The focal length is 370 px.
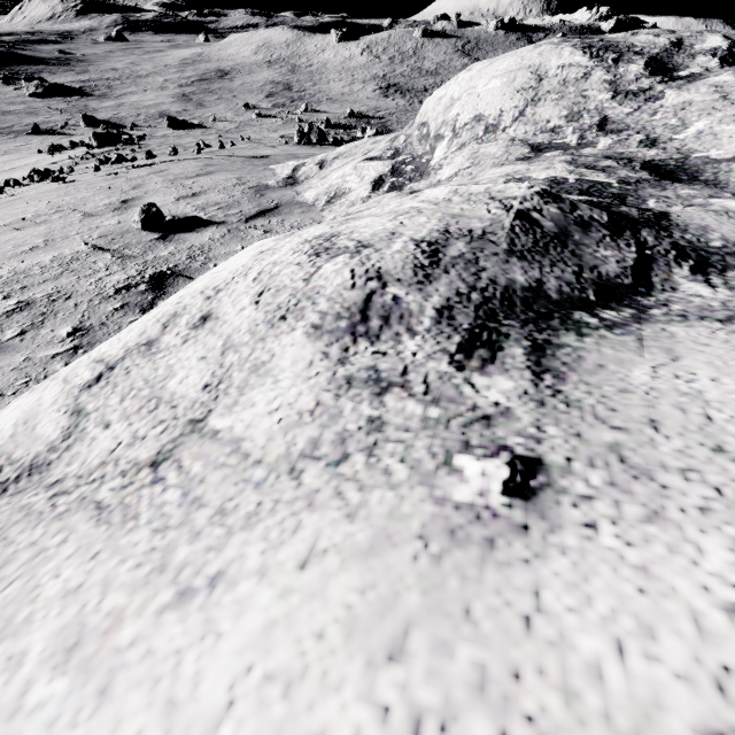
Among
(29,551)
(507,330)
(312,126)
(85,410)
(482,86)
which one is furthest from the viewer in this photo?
(312,126)

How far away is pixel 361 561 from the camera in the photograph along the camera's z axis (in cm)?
76

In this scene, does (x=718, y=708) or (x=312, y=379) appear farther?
(x=312, y=379)

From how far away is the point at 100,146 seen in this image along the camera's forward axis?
30203 millimetres

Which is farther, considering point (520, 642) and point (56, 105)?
point (56, 105)

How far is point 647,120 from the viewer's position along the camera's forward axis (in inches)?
129

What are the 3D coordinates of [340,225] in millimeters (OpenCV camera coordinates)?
(-158, -828, 2146)

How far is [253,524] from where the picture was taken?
909 mm

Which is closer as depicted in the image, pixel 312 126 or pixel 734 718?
pixel 734 718

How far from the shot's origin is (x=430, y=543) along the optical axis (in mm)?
767

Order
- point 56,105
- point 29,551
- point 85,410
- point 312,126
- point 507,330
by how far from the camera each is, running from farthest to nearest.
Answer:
point 56,105 → point 312,126 → point 85,410 → point 507,330 → point 29,551

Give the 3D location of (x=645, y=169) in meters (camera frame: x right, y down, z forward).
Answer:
(2.10, -1.49, 2.77)

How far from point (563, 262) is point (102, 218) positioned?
231 inches

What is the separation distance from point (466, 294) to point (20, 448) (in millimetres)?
1872

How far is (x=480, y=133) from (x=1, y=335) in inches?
184

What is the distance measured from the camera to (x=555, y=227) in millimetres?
1854

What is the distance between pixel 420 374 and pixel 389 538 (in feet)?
1.91

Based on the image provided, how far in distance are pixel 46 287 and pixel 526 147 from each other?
4.48 metres

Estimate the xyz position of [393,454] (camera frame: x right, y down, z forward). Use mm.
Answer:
(71, 238, 1010)

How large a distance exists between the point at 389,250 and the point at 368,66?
101 metres

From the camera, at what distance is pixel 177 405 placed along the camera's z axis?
4.49 feet

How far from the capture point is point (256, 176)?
7578 mm

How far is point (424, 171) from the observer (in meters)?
4.45
